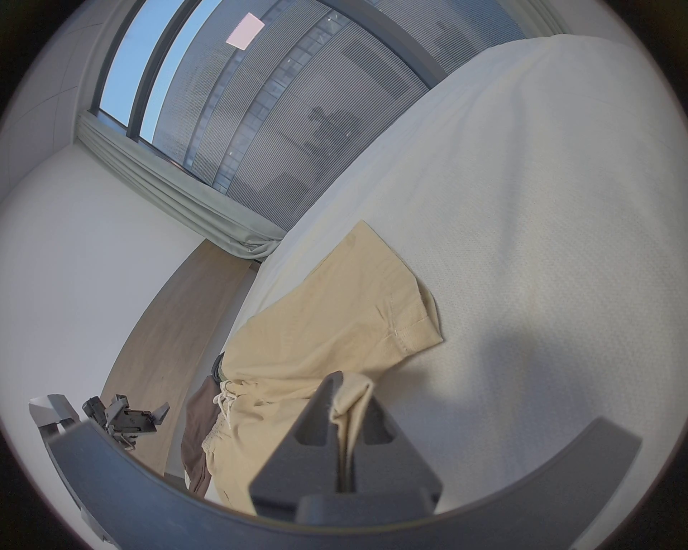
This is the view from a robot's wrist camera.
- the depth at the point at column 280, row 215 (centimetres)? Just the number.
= 123.6
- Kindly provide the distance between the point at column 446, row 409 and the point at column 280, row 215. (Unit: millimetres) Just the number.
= 1358
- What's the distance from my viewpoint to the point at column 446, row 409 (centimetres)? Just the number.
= 7.3
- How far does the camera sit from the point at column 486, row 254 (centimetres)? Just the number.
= 9.9
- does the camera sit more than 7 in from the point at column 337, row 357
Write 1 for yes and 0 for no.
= 0
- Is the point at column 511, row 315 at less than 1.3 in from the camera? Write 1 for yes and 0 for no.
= 0
